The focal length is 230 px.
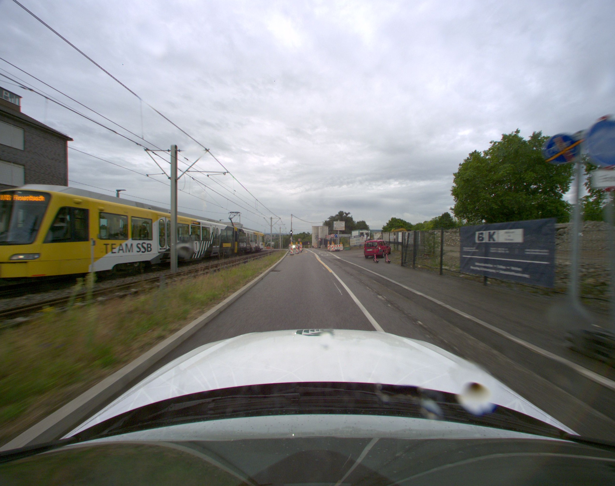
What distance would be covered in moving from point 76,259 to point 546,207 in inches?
2749

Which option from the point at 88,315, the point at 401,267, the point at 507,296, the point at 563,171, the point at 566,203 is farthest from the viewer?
the point at 566,203

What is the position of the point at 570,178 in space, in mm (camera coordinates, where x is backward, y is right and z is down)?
(-45086, 50637, -12164)

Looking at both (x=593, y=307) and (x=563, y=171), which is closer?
(x=593, y=307)

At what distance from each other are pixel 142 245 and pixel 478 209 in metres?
64.8

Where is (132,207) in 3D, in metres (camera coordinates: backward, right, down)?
(-11.49, -8.94, -1.68)

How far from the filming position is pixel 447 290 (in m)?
7.11

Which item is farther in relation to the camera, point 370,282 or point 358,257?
point 358,257

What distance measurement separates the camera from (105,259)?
9.92m

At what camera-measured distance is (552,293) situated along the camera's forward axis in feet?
20.2

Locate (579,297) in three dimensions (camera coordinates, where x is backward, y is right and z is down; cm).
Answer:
(-521, 607, 125)

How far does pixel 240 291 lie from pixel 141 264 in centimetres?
887

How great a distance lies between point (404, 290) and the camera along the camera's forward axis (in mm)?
7236

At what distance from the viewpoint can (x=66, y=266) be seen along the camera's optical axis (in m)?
8.40

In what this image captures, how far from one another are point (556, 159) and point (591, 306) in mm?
4481

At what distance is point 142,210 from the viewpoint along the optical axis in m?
12.2

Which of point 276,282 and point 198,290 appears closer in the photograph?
point 198,290

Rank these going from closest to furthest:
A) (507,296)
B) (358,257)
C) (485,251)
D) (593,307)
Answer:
1. (593,307)
2. (507,296)
3. (485,251)
4. (358,257)

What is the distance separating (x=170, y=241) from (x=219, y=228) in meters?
8.37

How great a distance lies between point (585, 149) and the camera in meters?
2.87

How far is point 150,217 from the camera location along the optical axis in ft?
41.8

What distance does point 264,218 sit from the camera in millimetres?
51328

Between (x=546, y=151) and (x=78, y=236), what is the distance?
44.8ft
